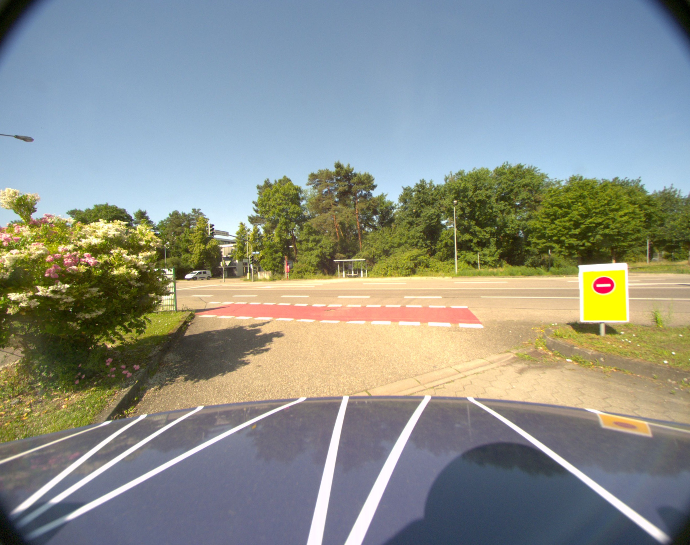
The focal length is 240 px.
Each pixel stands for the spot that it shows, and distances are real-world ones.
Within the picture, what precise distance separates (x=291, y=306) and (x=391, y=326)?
4.83m

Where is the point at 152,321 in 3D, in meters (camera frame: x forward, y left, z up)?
(3.58, 2.86, -0.68)

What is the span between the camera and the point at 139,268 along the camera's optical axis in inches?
132

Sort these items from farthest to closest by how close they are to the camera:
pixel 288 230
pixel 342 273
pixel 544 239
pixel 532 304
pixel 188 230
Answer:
pixel 188 230, pixel 288 230, pixel 342 273, pixel 544 239, pixel 532 304

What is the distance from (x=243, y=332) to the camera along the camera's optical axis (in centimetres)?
646

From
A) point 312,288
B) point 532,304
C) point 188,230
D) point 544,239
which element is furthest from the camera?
point 188,230

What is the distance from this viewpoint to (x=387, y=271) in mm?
30909

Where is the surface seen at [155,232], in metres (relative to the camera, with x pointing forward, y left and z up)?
(54.78, 43.12, 9.54)

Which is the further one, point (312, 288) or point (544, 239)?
point (544, 239)

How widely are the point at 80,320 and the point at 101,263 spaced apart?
0.89m

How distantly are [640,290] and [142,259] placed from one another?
16869 millimetres

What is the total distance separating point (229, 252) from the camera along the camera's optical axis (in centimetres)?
7270

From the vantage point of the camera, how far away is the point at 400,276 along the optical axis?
2989 cm

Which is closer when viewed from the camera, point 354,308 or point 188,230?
point 354,308

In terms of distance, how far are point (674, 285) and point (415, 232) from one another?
23.1 m

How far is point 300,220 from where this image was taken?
1414 inches

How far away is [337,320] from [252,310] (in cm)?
385

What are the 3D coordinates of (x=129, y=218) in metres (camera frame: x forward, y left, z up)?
(50.66, 45.35, 11.90)

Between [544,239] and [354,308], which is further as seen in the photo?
[544,239]

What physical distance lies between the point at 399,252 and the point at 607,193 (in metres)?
19.8

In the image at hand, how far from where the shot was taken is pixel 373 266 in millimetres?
35939

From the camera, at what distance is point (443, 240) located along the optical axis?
3392cm

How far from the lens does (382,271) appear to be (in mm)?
31058
